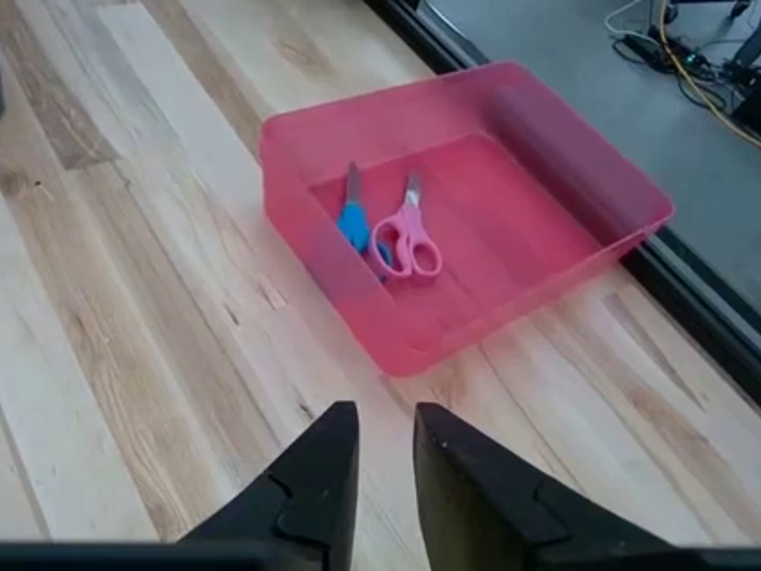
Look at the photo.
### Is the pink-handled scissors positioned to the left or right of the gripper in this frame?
Right

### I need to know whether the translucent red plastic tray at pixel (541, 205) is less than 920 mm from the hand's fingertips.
Yes

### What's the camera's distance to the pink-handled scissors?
415 mm

